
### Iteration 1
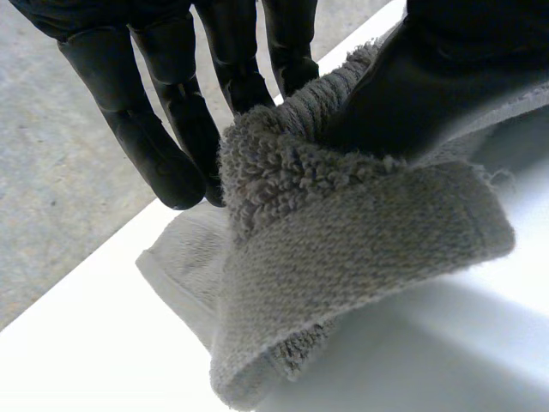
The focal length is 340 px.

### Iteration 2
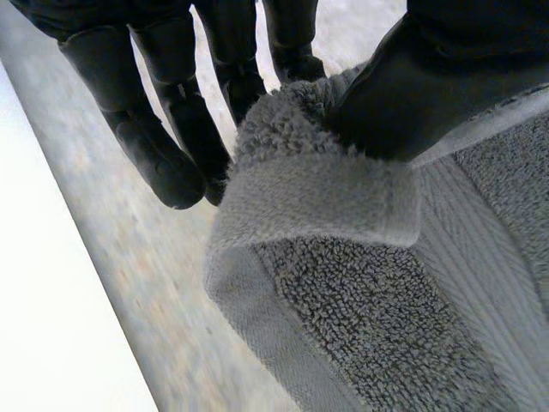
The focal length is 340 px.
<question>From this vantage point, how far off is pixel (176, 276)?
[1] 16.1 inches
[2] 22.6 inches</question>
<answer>2</answer>
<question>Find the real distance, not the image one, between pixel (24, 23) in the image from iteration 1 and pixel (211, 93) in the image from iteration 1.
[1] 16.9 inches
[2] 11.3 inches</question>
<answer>2</answer>
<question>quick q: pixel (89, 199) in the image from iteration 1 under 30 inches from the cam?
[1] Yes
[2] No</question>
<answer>1</answer>
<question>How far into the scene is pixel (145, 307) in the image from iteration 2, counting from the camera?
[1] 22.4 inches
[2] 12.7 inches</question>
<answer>1</answer>
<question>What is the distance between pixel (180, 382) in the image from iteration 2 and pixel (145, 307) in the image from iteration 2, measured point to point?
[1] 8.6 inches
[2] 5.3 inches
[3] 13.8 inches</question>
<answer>2</answer>
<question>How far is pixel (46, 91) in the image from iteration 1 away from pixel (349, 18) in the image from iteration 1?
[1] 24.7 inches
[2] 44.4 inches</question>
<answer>1</answer>
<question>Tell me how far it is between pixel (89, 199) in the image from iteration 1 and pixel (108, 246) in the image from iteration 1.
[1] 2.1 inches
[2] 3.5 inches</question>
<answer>2</answer>
